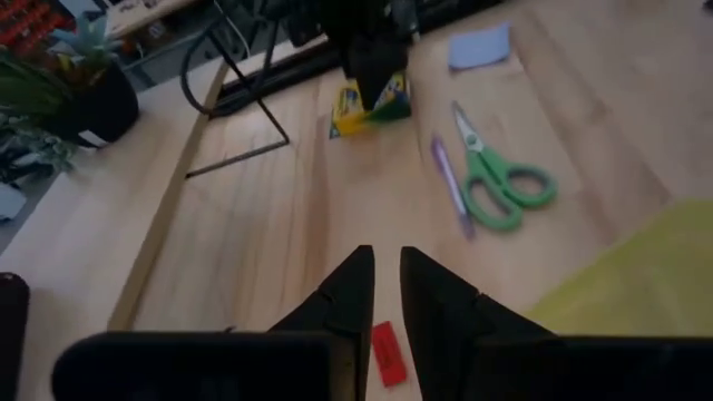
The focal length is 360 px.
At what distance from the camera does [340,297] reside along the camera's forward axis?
0.233 ft

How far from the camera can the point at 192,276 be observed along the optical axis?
45.0 cm

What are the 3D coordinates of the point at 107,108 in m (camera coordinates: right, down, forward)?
(-0.267, -0.102, 0.380)

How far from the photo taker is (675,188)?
0.950ft

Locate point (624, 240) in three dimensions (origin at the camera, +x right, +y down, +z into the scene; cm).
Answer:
(20.9, 2.8, 28.2)

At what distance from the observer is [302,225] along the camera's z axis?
1.404 feet

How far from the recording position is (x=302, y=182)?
477mm

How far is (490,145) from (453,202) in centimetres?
8.2

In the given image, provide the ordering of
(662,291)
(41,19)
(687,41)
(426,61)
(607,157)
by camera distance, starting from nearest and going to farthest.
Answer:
(662,291)
(607,157)
(687,41)
(426,61)
(41,19)

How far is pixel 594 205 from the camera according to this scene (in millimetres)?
307

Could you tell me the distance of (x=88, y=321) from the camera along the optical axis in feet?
0.769

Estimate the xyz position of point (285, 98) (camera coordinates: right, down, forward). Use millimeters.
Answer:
(-128, -185, 632)

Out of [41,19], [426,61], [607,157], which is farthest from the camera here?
[41,19]

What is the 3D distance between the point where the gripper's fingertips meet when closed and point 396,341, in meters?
0.215

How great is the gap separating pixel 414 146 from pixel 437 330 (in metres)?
0.377

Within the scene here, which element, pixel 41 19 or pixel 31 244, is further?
pixel 41 19

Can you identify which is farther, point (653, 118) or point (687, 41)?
point (687, 41)

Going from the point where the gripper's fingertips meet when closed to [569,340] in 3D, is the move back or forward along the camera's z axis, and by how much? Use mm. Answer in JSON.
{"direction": "back", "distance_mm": 73}

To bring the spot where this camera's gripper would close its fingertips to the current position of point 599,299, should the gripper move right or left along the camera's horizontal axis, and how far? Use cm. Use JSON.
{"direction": "right", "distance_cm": 16.8}

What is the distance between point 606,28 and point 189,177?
0.627 m

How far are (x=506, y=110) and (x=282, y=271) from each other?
0.311 metres

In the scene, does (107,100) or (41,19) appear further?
(41,19)

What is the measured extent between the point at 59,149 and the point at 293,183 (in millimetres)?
263

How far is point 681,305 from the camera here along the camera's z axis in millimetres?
242

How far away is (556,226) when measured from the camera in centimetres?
30.9

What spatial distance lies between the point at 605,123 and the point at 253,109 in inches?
21.06

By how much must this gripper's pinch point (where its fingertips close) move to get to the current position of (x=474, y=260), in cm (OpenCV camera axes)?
(9.2, 3.0, 21.1)
